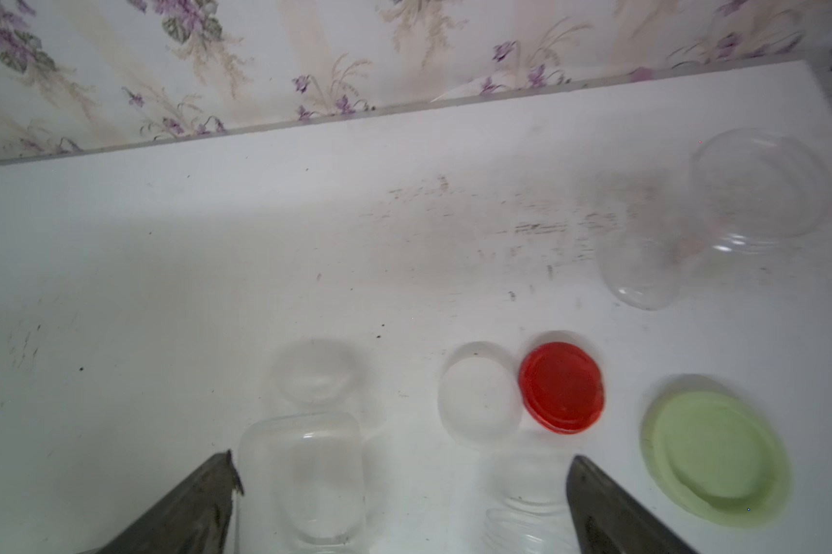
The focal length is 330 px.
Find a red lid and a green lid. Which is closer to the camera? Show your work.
Red lid: at (560, 376), depth ≈ 25.5 cm
Green lid: at (715, 456), depth ≈ 22.9 cm
Comparison: 22.9 < 25.5
Closer: green lid
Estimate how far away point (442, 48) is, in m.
0.364
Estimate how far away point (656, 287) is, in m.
0.276
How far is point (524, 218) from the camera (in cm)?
31.6
